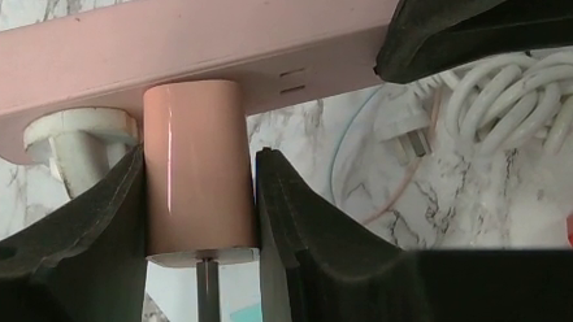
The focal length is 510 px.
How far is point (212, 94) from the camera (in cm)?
12.6
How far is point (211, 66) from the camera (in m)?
0.131
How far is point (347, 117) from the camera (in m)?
0.353
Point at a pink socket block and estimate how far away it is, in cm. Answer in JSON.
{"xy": [295, 31], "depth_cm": 13.3}
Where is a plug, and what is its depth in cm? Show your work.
Position in the image: (402, 123)
Edges: (374, 126), (429, 124)
Span in the image = √((429 - 374)² + (126 - 124)²) = 55 px
True span ≈ 3.2 cm
Distance = focal length · true span / span in the image = 510 · 3.2 / 55 = 29.7 cm
